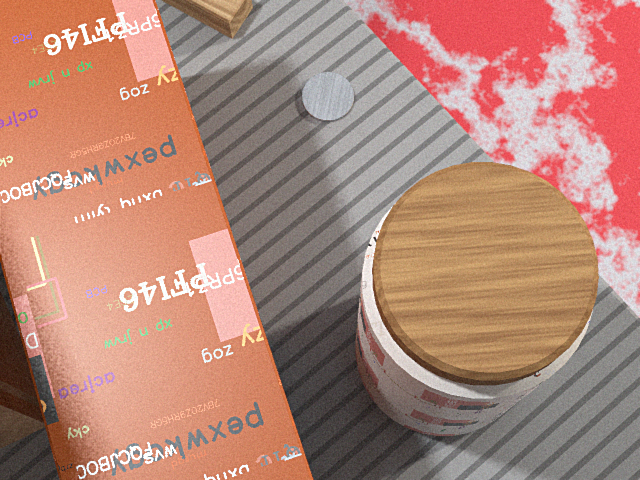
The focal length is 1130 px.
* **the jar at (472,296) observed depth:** 32.4 centimeters
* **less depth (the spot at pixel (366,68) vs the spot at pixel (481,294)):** the spot at pixel (481,294)
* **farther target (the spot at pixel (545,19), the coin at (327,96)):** the spot at pixel (545,19)
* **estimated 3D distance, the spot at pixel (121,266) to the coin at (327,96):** 20.3 centimeters
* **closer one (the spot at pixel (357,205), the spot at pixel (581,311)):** the spot at pixel (581,311)
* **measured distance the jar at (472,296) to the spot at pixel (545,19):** 90.6 centimeters
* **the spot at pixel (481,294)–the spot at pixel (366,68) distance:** 20.1 centimeters
